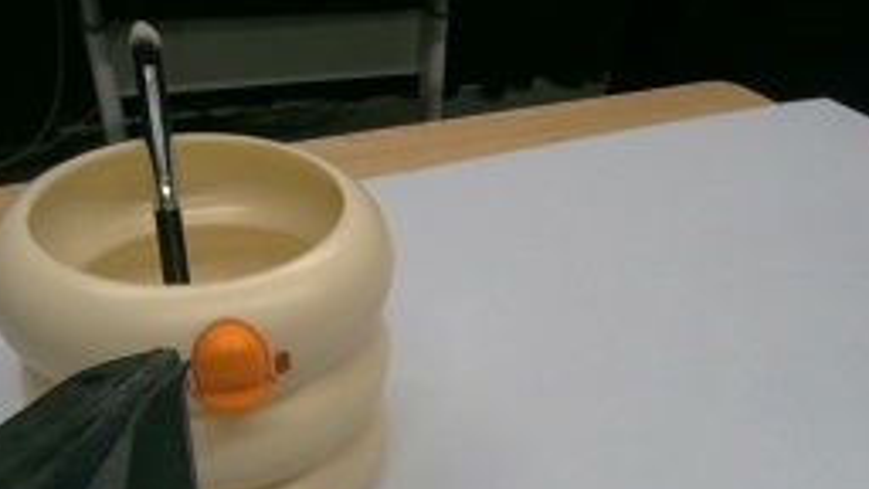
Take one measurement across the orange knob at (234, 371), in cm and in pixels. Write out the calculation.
True size ≈ 2.1 cm
Edges: (234, 320), (234, 412)
Size in the image = 412 − 320 = 92 px
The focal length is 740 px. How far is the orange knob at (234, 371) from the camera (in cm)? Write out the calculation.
Depth = focal length × true size / size in the image = 740 × 2.1 / 92 = 16.9 cm
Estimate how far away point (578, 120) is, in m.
0.570
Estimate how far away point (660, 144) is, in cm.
50.5
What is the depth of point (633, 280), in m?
0.368
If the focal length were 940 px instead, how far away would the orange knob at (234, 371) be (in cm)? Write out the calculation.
Depth = focal length × true size / size in the image = 940 × 2.1 / 92 = 21.5 cm
